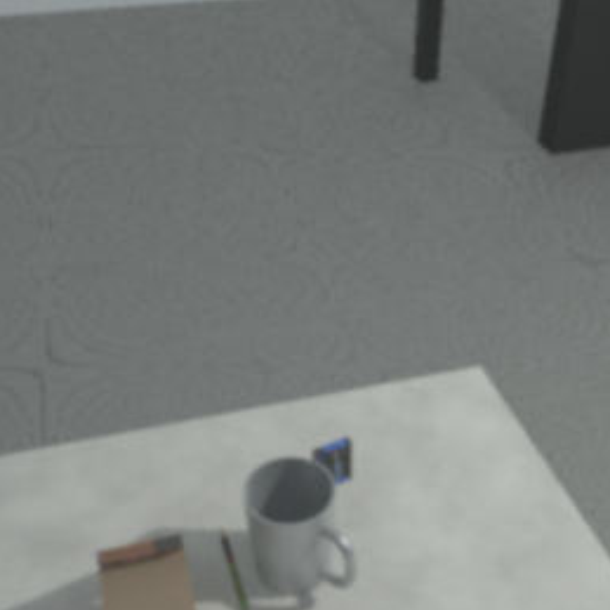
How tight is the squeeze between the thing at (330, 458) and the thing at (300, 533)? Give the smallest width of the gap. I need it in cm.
Around 4.9 cm
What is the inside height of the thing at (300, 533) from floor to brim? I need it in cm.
Around 9.4 cm
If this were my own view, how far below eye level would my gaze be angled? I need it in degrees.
Around 35 degrees
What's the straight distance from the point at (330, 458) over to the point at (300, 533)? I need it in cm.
Around 13.9 cm
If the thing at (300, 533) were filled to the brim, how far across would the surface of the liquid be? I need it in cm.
Around 7.3 cm
